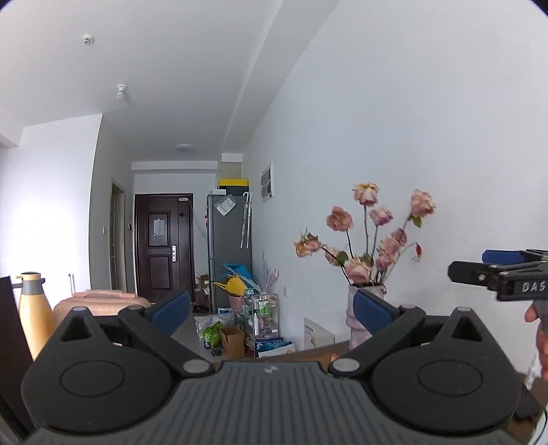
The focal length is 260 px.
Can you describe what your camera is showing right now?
My dark gripper fingers are in front of a white-walled room with pink flowers on the right, a dark door at the far end, various household items along the wall, and a person's hand holding a dark object at the right edge.

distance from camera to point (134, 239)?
4.28 meters.

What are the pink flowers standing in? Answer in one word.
Vase

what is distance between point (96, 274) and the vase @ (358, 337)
2.88 meters.

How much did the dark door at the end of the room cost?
I can't tell from the picture.

